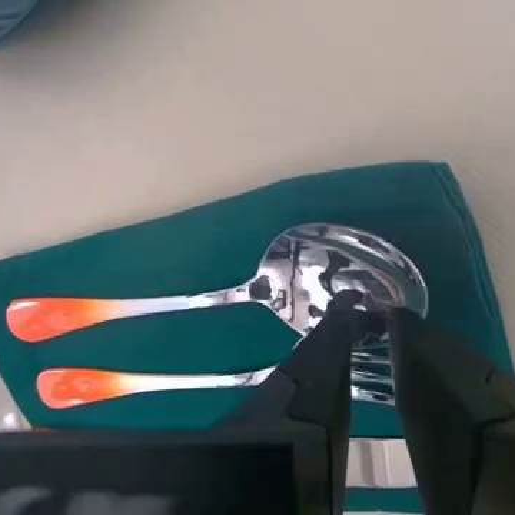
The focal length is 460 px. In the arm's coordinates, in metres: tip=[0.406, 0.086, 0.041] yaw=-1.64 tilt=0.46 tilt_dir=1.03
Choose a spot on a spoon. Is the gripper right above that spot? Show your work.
Spoon: pixel (326, 272)
Going straight down, the gripper lands at: (405, 298)
Offset right in the picture ~ -0.024 m
Offset up in the picture ~ 0.006 m
Picture right, in the arm's axes = (cos(yaw), sin(yaw)) = (cos(-1.64), sin(-1.64)) = (-0.069, -0.998)
Picture up, in the arm's axes = (-sin(yaw), cos(yaw)) = (0.998, -0.069)
Move = offset right * picture right + offset up * picture up = -0.024 * (-0.069, -0.998) + 0.006 * (0.998, -0.069) = (0.008, 0.024) m
New position = tip + move = (0.406, 0.086) + (0.008, 0.024) = (0.414, 0.110) m
Distance to move = sqrt(0.008**2 + 0.024**2) = 0.025 m
Lined up (within 0.02 m)? 0.025 >= 0.02, so no
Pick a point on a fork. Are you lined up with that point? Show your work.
Fork: pixel (175, 382)
Going straight down, the gripper lands at: (405, 298)
Offset right in the picture ~ -0.097 m
Offset up in the picture ~ -0.049 m
Picture right, in the arm's axes = (cos(yaw), sin(yaw)) = (cos(-1.64), sin(-1.64)) = (-0.069, -0.998)
Picture up, in the arm's axes = (-sin(yaw), cos(yaw)) = (0.998, -0.069)
Move = offset right * picture right + offset up * picture up = -0.097 * (-0.069, -0.998) + (-0.049) * (0.998, -0.069) = (-0.042, 0.100) m
New position = tip + move = (0.406, 0.086) + (-0.042, 0.100) = (0.364, 0.186) m
Distance to move = sqrt((-0.042)**2 + 0.100**2) = 0.108 m
Lined up (within 0.02 m)? 0.108 >= 0.02, so no
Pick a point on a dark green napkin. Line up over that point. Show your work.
Dark green napkin: pixel (226, 279)
Going straight down, the gripper lands at: (405, 298)
Offset right in the picture ~ -0.067 m
Offset up in the picture ~ -0.001 m
Picture right, in the arm's axes = (cos(yaw), sin(yaw)) = (cos(-1.64), sin(-1.64)) = (-0.069, -0.998)
Picture up, in the arm's axes = (-sin(yaw), cos(yaw)) = (0.998, -0.069)
Move = offset right * picture right + offset up * picture up = -0.067 * (-0.069, -0.998) + (-0.001) * (0.998, -0.069) = (0.004, 0.067) m
New position = tip + move = (0.406, 0.086) + (0.004, 0.067) = (0.410, 0.153) m
Distance to move = sqrt(0.004**2 + 0.067**2) = 0.067 m
Already lined up (within 0.02 m)? 0.067 >= 0.02, so no
